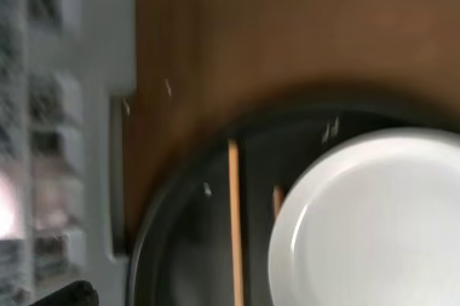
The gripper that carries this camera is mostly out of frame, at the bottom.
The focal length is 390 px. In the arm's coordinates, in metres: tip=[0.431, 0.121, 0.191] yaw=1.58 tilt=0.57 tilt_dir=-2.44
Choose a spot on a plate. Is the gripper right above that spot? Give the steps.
Plate: pixel (419, 220)
Where the gripper would land: (389, 211)
Error right in the picture ≈ 0.020 m
Error up in the picture ≈ -0.005 m
Picture right, in the arm's axes = (cos(yaw), sin(yaw)) = (cos(1.58), sin(1.58)) = (-0.009, 1.000)
Picture up, in the arm's axes = (-sin(yaw), cos(yaw)) = (-1.000, -0.009)
Move = error right · picture right + error up · picture up = 0.020 · (-0.009, 1.000) + (-0.005) · (-1.000, -0.009) = (0.005, 0.020) m
New position = tip + move = (0.431, 0.121) + (0.005, 0.020) = (0.436, 0.141) m
Length of the move = √(0.005² + 0.020²) = 0.021 m
Lined up (within 0.02 m)? 0.021 ≥ 0.02, so no
